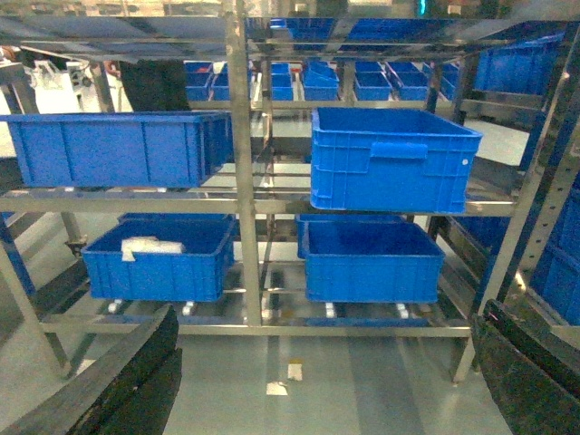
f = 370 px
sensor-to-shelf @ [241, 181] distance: 838 millimeters
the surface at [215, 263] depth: 1106 millimeters
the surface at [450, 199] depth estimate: 737 millimeters
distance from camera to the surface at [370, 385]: 1201 millimeters
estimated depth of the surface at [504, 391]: 96 millimeters
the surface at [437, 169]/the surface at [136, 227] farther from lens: The surface at [136, 227]
